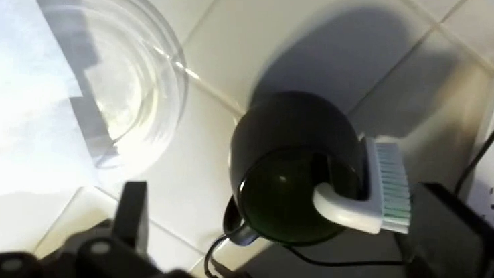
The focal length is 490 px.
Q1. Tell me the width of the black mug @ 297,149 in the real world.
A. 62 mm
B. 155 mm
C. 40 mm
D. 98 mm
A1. D

